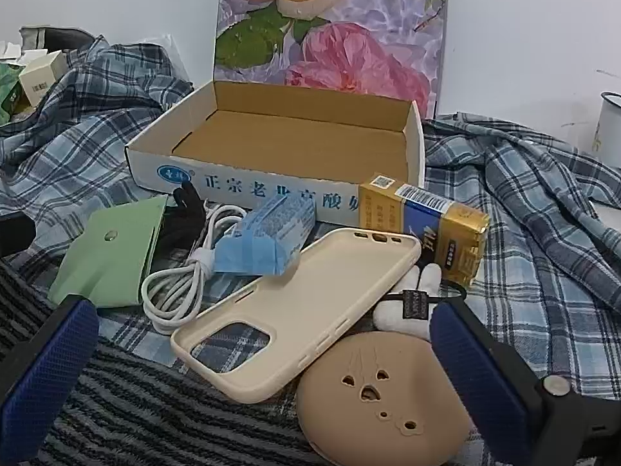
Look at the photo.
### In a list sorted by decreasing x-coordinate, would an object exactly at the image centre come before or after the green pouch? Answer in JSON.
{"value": "before"}

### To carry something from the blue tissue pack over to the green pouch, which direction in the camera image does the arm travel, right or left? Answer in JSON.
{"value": "left"}

